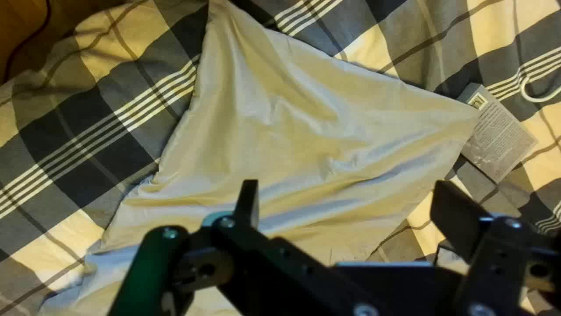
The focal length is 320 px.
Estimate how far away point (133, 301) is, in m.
0.08
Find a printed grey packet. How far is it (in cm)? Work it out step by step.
Location: (499, 135)
Edges: (462, 155), (507, 110)
Apparent size = √((507 - 462)² + (155 - 110)²) = 64 px
True size ≈ 11.2 cm
Depth = focal length · true size / apparent size = 320 · 11.2 / 64 = 56.0 cm
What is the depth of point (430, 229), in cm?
64.7
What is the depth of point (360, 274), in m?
0.09
